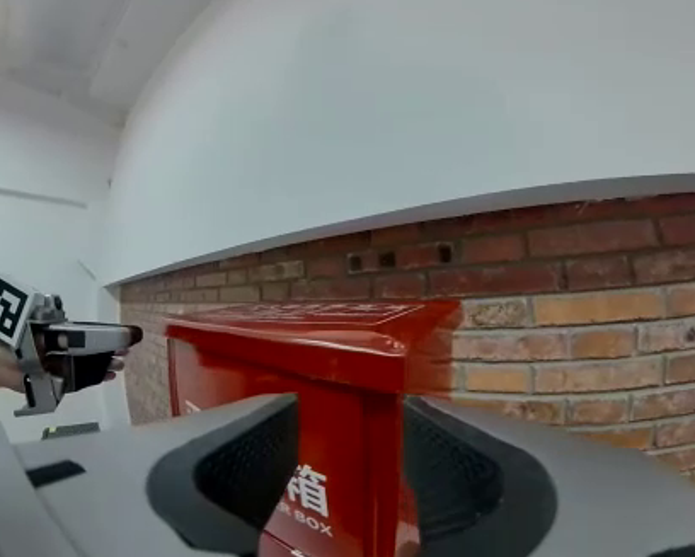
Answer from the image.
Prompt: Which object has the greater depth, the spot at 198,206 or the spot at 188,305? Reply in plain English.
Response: That would be the spot at 188,305.

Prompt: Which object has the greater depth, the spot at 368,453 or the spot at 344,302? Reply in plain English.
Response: That would be the spot at 344,302.

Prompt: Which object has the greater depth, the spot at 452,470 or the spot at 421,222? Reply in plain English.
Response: That would be the spot at 421,222.

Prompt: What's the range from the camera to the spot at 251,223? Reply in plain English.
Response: 0.563 m, roughly.

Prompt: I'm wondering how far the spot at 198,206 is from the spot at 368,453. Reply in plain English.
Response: Straight line: 0.807 m.

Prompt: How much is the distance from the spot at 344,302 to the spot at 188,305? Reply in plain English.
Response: That's roughly 0.793 m.

